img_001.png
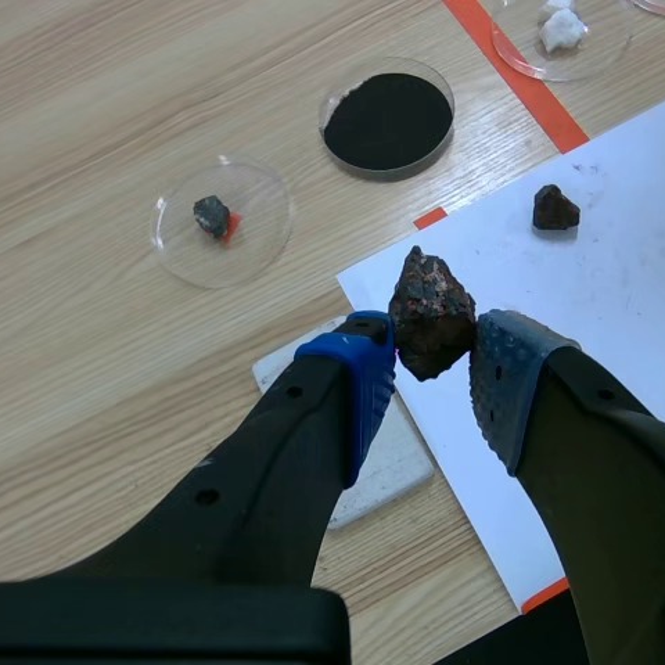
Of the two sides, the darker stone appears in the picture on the left.
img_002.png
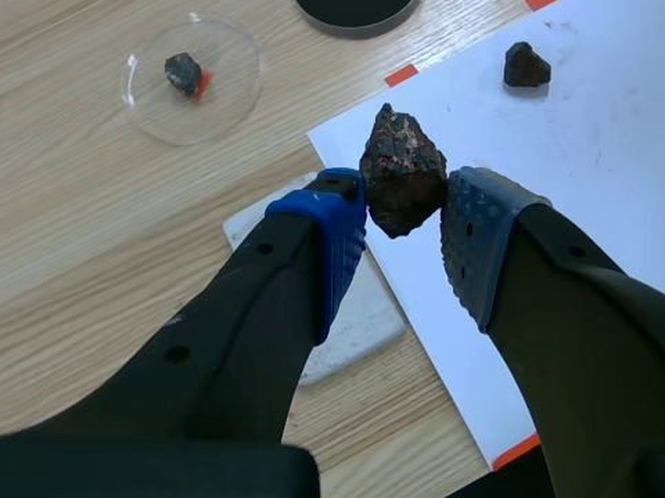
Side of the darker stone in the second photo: right.
